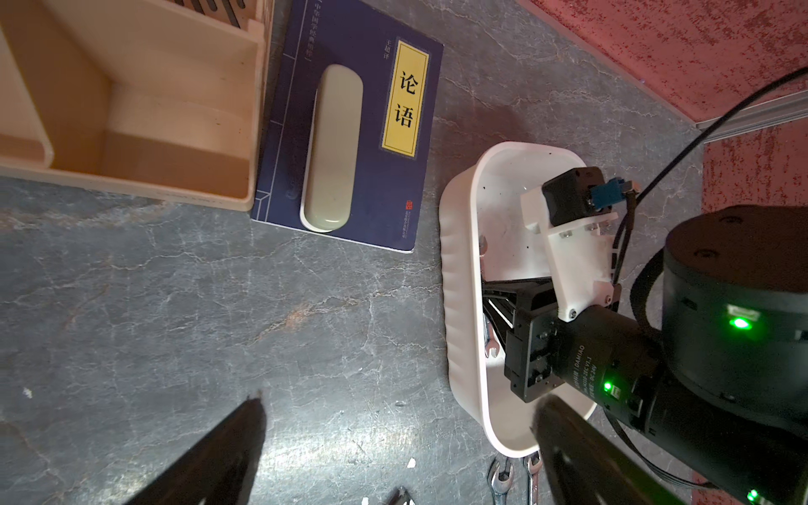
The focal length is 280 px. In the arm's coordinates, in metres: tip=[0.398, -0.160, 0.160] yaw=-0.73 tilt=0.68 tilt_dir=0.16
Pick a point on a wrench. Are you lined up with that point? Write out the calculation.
Wrench: pixel (501, 479)
Where the gripper would land if it went straight down: (317, 325)
Gap right in the picture ≈ 0.197 m
Gap up in the picture ≈ -0.177 m
Picture right, in the arm's axes = (cos(yaw), sin(yaw)) = (cos(-0.73), sin(-0.73)) = (0.745, -0.667)
Picture up, in the arm's axes = (-sin(yaw), cos(yaw)) = (0.667, 0.745)
Move = gap right * picture right + gap up * picture up = 0.197 * (0.745, -0.667) + (-0.177) * (0.667, 0.745) = (0.029, -0.263) m
Goal = tip + move = (0.398, -0.160) + (0.029, -0.263) = (0.427, -0.423) m
Length of the move = sqrt(0.029^2 + (-0.263)^2) = 0.265 m
Lined up (within 0.02 m)? 0.265 >= 0.02, so no
